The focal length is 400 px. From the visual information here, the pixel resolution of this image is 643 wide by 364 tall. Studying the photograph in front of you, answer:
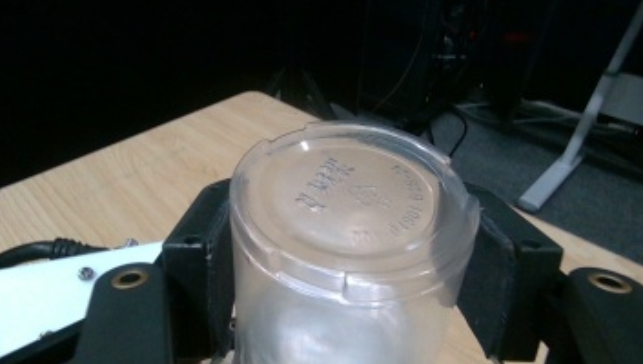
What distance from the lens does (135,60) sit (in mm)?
1017

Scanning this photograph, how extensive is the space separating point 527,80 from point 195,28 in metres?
1.179

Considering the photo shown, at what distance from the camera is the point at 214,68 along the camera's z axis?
123.5 centimetres

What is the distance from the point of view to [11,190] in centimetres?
44.5

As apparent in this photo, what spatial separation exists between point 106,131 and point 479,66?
1771 mm

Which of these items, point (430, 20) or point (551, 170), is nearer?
point (430, 20)

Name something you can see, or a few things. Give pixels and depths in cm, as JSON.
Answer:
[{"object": "top cup", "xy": [354, 219], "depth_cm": 7.9}]

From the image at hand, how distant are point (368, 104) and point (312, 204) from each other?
1679 millimetres

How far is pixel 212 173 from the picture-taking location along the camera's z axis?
486 mm

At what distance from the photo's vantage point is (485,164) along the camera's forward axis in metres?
1.622

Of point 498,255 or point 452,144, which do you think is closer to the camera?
point 498,255

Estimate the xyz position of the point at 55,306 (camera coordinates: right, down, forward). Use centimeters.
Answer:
(-7.5, 3.5, 10.7)

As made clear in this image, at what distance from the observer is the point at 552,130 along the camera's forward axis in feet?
6.112

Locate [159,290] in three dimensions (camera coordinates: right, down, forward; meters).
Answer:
(-0.026, 0.018, 0.062)

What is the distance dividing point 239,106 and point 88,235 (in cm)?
31.7

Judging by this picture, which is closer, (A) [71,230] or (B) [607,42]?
(A) [71,230]

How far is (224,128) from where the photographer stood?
575mm

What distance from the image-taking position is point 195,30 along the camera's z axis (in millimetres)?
1136
